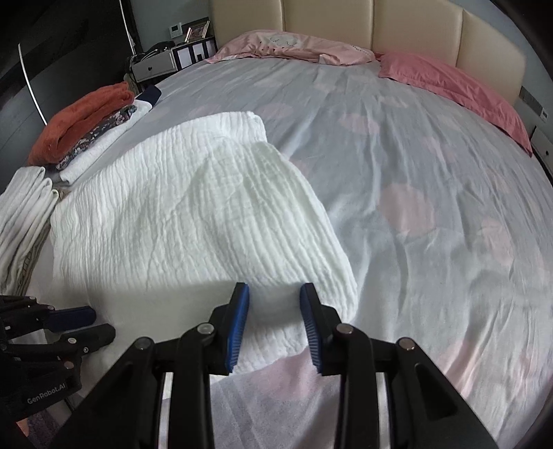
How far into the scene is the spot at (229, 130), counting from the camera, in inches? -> 6.7 in.
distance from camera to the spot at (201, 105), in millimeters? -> 381 mm.
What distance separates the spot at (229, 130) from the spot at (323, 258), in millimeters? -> 136 mm.
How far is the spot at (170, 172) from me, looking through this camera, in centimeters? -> 15.0 cm.
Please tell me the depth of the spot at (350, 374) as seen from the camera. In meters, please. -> 0.051 m.
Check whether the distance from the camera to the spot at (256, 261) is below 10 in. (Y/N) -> Y.
